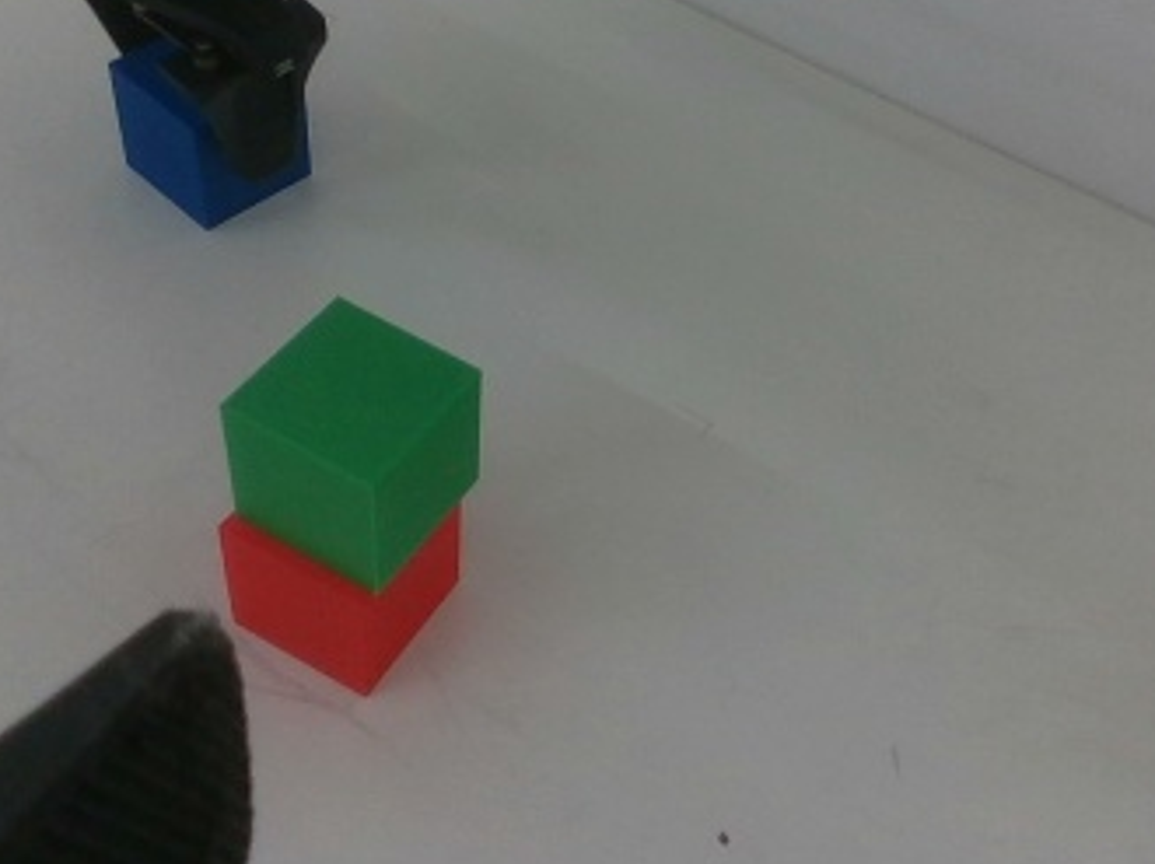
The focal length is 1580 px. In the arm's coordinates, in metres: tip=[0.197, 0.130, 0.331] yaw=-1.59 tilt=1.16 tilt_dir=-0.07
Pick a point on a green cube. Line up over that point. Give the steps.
Green cube: pixel (355, 418)
Where the gripper would land: below the picture
Offset right in the picture ≈ -0.061 m
Offset up in the picture ≈ 0.222 m
Picture right, in the arm's axes = (cos(yaw), sin(yaw)) = (cos(-1.59), sin(-1.59)) = (-0.019, -1.000)
Picture up, in the arm's axes = (-sin(yaw), cos(yaw)) = (1.000, -0.019)
Move = offset right × picture right + offset up × picture up = -0.061 × (-0.019, -1.000) + 0.222 × (1.000, -0.019) = (0.223, 0.057) m
Goal = tip + move = (0.197, 0.130) + (0.223, 0.057) = (0.420, 0.187) m
Length of the move = √(0.223² + 0.057²) = 0.230 m
Lined up before moving (within 0.02 m)? 0.230 ≥ 0.02, so no
